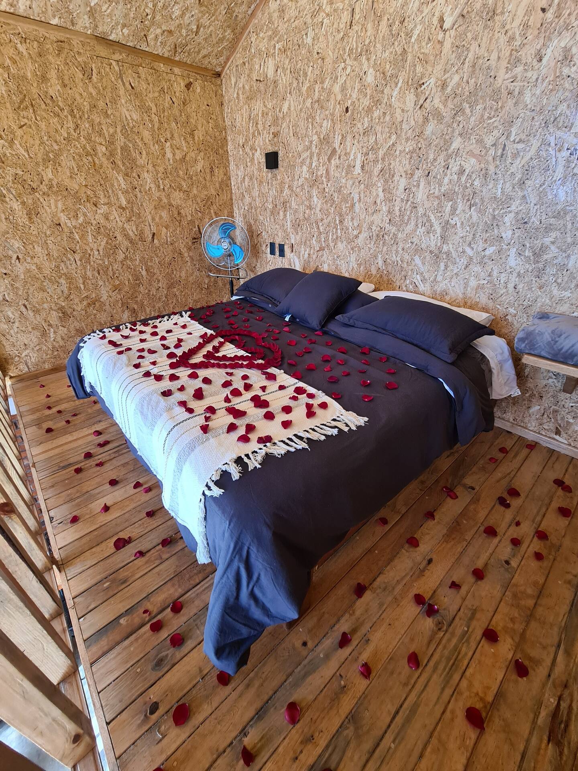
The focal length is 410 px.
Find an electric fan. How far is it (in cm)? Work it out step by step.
Position in the image: (226, 248)
Edge pixels: (218, 217), (232, 295)
Size in pixels = √((232 − 218)² + (295 − 217)²) = 79 px
Actual size ≈ 66.9 cm
Distance = focal length × actual size ÷ size in pixels = 410 × 66.9 ÷ 79 = 347.2 cm
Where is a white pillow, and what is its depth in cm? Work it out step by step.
Position in the image: (438, 302)
Edge pixels: (368, 293), (493, 318)
Size in pixels = √((493 − 368)² + (318 − 293)²) = 127 px
Actual size ≈ 65.6 cm
Distance = focal length × actual size ÷ size in pixels = 410 × 65.6 ÷ 127 = 211.8 cm
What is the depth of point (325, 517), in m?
1.309
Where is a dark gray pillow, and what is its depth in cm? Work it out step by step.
Position in the image: (418, 325)
Edge pixels: (338, 315), (492, 334)
Size in pixels = √((492 − 338)² + (334 − 315)²) = 155 px
Actual size ≈ 74.4 cm
Distance = focal length × actual size ÷ size in pixels = 410 × 74.4 ÷ 155 = 196.8 cm
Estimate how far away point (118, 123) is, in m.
2.959
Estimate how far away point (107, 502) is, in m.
1.935
